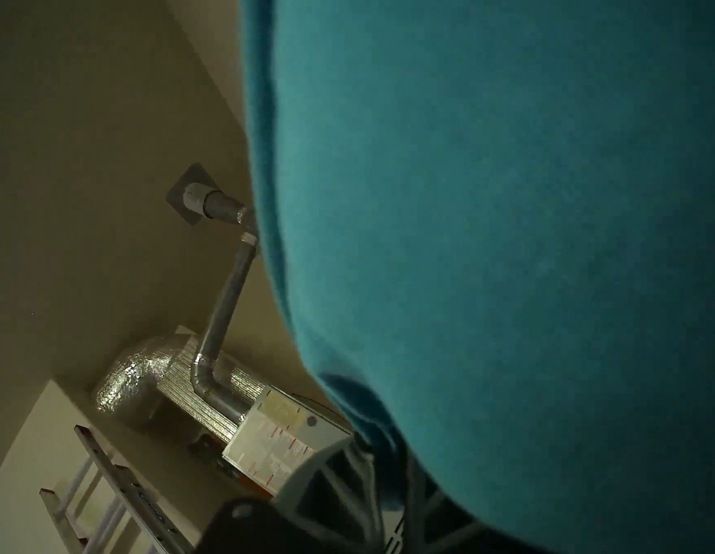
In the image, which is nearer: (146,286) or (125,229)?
(125,229)

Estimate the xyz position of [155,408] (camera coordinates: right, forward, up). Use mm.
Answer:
(-1134, 2143, -709)

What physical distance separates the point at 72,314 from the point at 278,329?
1.148 meters

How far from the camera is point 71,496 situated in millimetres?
1521

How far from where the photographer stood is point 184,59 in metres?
2.029

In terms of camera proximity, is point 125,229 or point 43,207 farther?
point 125,229

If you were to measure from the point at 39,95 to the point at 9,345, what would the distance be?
1.147 meters

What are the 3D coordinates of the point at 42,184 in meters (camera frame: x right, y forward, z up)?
(-1.410, 1.688, 0.437)

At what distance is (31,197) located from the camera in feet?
5.452

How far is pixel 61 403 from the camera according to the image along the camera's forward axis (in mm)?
1842

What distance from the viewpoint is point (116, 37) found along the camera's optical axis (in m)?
1.714

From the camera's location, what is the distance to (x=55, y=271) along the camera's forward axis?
1.854 meters

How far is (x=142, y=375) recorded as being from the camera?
2080 mm

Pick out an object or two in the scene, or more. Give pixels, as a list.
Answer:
- cushion (582, 205)

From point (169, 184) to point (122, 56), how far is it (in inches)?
27.10

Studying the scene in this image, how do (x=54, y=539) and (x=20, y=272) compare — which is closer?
(x=54, y=539)

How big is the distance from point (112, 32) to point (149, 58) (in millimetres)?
226

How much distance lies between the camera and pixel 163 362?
208.2cm
